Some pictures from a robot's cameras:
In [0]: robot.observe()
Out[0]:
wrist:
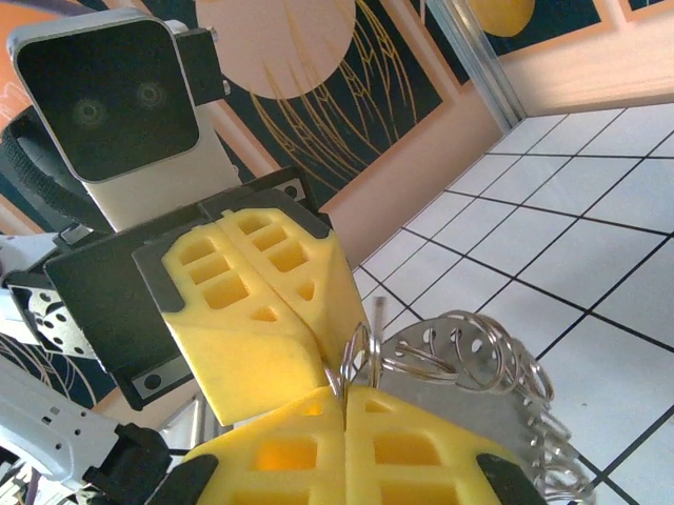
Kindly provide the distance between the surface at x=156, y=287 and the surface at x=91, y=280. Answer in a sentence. A straight line from the surface at x=156, y=287 to the surface at x=91, y=280 would be 4.1cm long.
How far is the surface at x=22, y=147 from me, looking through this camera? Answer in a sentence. As far as I can tell, the surface at x=22, y=147 is 18.5cm from the camera.
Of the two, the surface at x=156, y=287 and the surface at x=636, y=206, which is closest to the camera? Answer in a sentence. In this photo, of the surface at x=156, y=287 and the surface at x=636, y=206, the one closer to the camera is the surface at x=156, y=287.
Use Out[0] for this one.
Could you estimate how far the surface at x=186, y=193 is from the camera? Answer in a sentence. The surface at x=186, y=193 sits 15.2cm from the camera.
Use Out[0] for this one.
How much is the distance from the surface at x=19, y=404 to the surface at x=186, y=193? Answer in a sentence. The real-world distance between the surface at x=19, y=404 and the surface at x=186, y=193 is approximately 36.2cm.
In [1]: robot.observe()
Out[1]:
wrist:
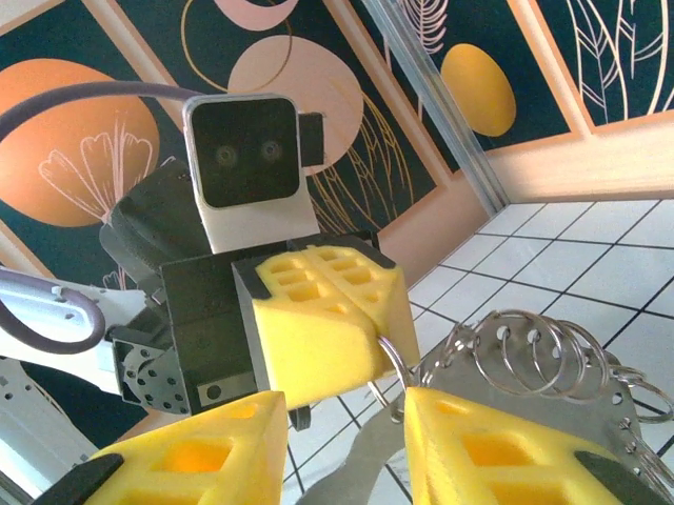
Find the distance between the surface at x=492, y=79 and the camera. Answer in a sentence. The surface at x=492, y=79 lies at roughly 70.1cm from the camera.
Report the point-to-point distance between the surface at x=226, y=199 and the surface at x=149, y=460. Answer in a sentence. Going straight from the surface at x=226, y=199 to the surface at x=149, y=460 covers 12.0cm.
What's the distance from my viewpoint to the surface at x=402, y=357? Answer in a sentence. The distance between the lens and the surface at x=402, y=357 is 11.4cm.
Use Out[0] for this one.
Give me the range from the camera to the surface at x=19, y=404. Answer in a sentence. The distance between the lens and the surface at x=19, y=404 is 37.7cm.
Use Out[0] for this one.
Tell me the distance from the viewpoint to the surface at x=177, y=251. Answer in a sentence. From the lens, the surface at x=177, y=251 is about 12.0cm away.
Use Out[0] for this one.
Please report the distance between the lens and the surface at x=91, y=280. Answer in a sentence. The scene depth at the surface at x=91, y=280 is 13.3cm.
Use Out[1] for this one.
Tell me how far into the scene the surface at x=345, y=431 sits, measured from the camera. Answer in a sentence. The camera's distance to the surface at x=345, y=431 comes out to 55.1cm.
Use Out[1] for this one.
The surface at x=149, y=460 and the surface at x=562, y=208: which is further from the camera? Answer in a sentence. Checking the surface at x=149, y=460 against the surface at x=562, y=208, the farther from the camera turns out to be the surface at x=562, y=208.
